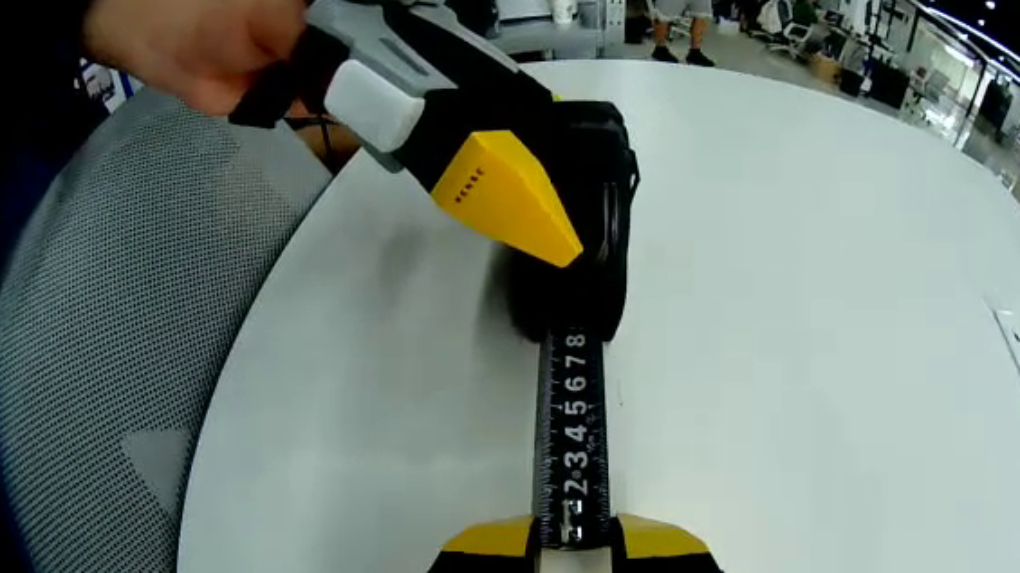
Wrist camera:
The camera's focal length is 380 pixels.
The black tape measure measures 23 millimetres across.
